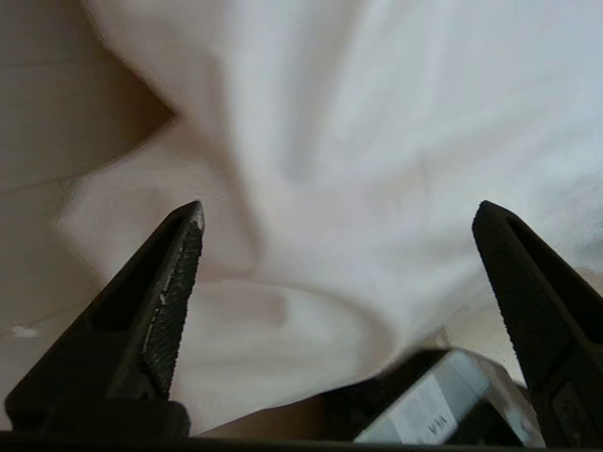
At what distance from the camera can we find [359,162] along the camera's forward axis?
0.604ft

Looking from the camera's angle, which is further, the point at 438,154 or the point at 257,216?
the point at 438,154

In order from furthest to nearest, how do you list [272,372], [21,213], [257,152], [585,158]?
1. [21,213]
2. [585,158]
3. [272,372]
4. [257,152]

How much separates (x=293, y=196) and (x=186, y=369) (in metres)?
0.102

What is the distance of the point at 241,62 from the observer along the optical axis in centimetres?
17.0

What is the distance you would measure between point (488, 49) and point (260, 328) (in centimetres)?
19.2

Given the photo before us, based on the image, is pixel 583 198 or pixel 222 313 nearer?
pixel 222 313

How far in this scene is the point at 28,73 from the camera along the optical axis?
653mm

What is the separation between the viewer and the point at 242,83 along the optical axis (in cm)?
16.8

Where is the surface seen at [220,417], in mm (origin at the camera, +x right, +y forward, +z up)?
(-47, 237, -112)

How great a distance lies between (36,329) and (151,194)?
1.680 ft

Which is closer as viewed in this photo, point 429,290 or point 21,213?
point 429,290

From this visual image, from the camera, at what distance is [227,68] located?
0.170 m

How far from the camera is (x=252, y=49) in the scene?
6.76 inches

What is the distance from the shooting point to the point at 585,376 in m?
0.075

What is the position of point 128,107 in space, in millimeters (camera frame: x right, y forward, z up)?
(-305, 720, 209)

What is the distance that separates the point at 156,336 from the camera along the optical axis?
0.084 m

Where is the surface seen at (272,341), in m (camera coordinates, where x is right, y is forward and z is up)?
(-0.014, 0.197, -0.056)

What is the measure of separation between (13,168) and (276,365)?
1.988 feet

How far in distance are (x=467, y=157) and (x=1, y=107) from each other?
0.702m

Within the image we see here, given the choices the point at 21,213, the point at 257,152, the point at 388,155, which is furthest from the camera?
the point at 21,213

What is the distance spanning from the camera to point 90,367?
0.069 m

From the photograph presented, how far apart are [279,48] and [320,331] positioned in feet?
0.430
